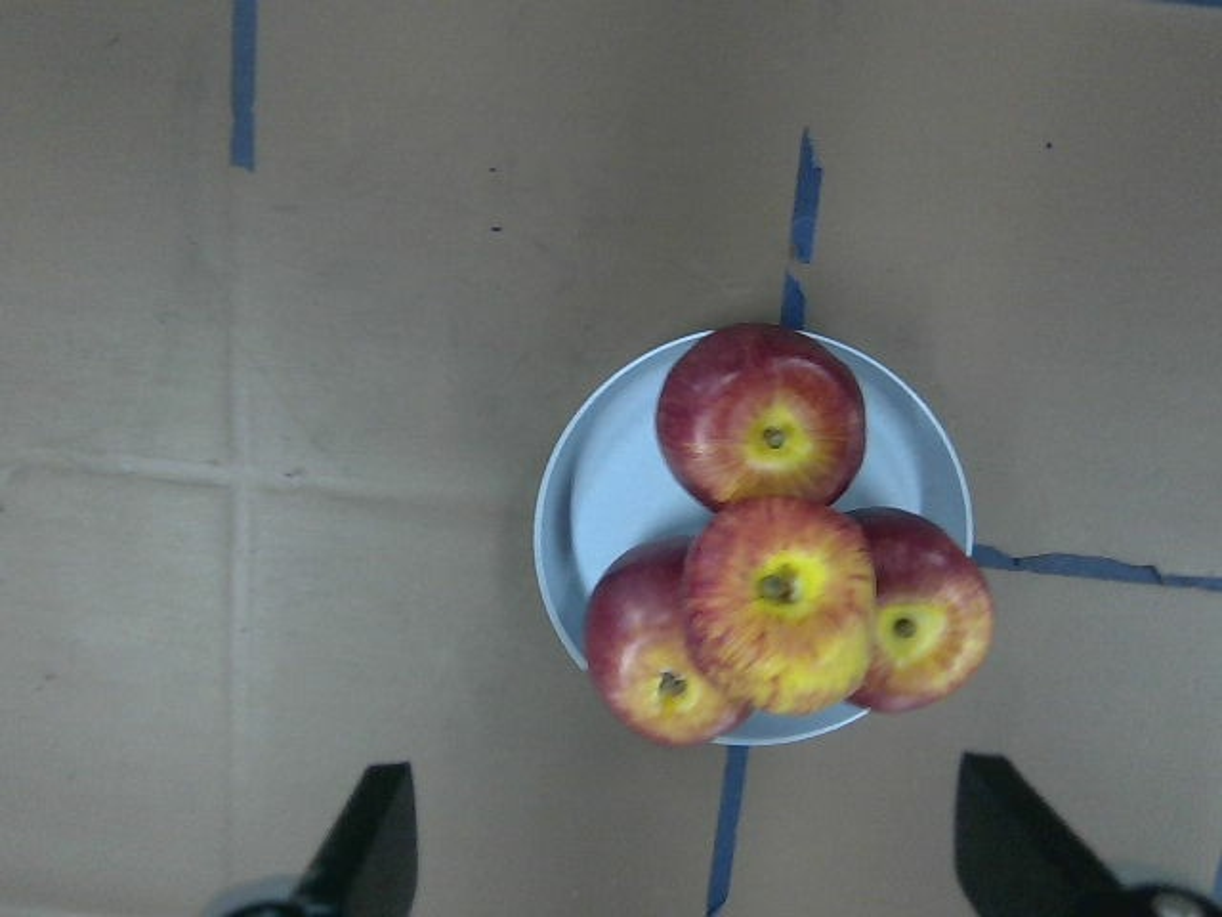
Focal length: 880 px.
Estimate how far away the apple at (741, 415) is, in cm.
31.3
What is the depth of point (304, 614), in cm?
40.4
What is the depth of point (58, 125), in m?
0.366
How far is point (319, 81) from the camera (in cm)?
35.9
